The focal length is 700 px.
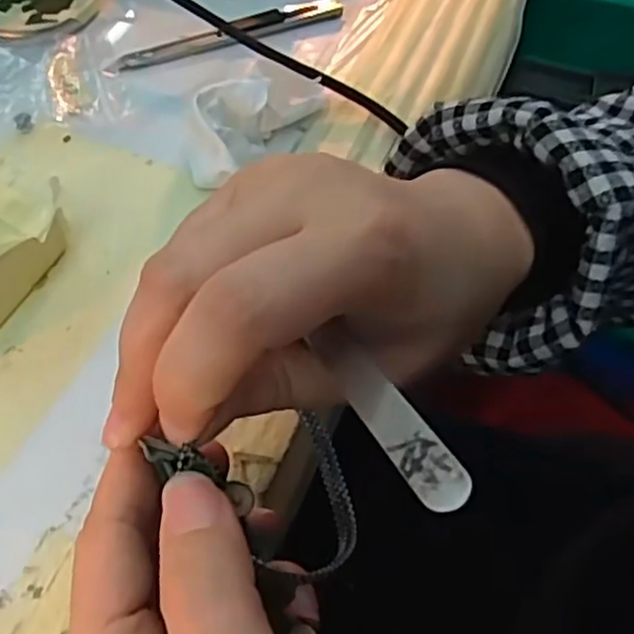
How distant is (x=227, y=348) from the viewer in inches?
5.63

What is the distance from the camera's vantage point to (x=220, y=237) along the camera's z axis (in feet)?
0.552

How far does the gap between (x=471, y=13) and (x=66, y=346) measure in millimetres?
295

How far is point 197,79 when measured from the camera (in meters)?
0.367

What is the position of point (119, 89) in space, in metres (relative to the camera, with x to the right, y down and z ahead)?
(-0.103, -0.116, 0.344)

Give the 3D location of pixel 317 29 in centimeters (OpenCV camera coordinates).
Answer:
(-0.5, -16.3, 40.2)

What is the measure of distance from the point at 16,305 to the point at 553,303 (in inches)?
7.84

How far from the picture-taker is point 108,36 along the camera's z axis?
0.379m

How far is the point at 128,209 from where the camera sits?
31.0 cm

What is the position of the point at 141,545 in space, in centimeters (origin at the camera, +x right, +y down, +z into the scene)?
(-4.8, 6.0, 18.1)

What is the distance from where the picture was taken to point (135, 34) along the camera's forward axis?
1.241ft

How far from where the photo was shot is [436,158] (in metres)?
0.270

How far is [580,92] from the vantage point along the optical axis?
0.752 metres

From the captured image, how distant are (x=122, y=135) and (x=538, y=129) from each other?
19.2 centimetres

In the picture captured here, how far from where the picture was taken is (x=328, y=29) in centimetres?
40.5
